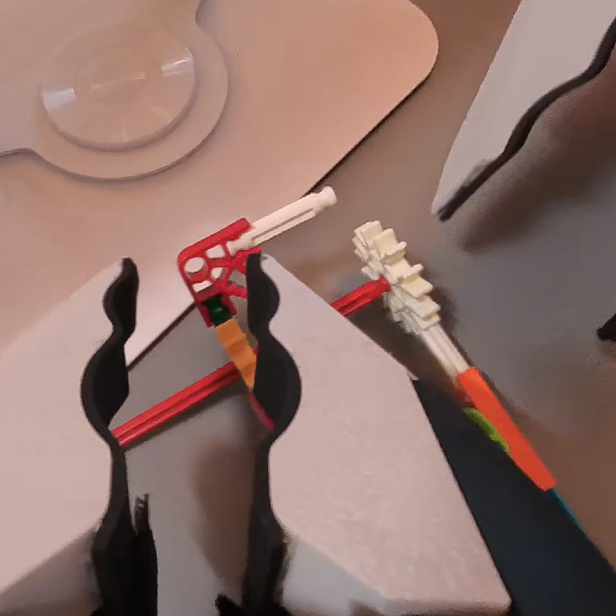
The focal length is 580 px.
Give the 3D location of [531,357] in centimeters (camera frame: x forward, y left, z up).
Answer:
(20.7, -6.9, -1.6)

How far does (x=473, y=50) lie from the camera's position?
0.257 meters

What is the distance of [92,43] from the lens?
22.7 centimetres

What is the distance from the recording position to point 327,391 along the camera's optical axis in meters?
0.093

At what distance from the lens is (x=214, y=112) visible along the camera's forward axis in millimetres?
224

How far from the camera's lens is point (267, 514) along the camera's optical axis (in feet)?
0.236

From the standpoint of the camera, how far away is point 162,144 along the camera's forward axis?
0.216m

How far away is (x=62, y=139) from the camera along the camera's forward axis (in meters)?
0.213

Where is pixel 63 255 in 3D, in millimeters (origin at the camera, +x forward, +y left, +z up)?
(199, 90, 19)

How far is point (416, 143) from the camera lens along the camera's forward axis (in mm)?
236

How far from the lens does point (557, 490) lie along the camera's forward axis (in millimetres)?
190
